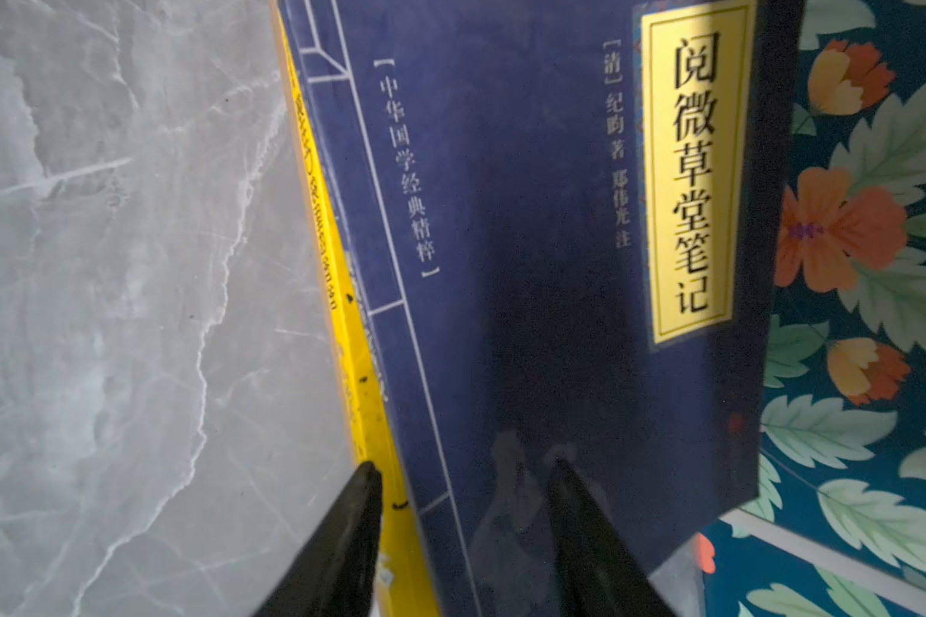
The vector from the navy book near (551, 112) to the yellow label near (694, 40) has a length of 4.5 centimetres.
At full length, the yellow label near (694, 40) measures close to 9.4 centimetres.
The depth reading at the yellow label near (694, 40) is 11.2 centimetres.
